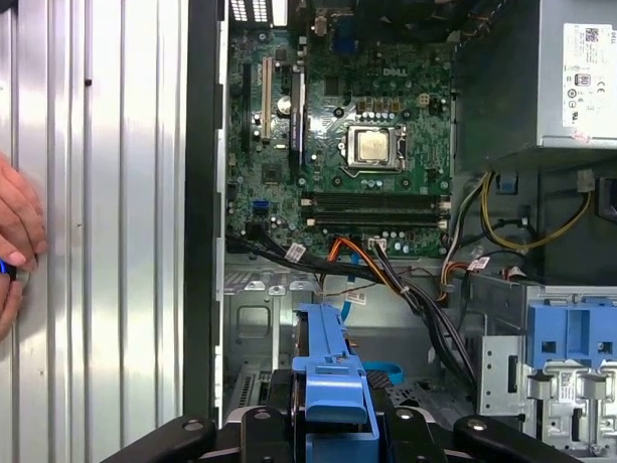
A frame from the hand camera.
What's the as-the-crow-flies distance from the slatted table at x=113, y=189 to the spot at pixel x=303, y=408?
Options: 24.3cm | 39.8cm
39.8cm
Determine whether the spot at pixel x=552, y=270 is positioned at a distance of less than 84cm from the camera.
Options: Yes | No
Yes
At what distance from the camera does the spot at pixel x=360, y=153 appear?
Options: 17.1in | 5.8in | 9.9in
17.1in
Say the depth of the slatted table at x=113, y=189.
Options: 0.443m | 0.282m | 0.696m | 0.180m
0.443m
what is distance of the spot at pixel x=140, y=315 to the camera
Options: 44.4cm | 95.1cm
44.4cm
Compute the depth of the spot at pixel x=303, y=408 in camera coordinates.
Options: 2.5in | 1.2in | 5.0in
5.0in
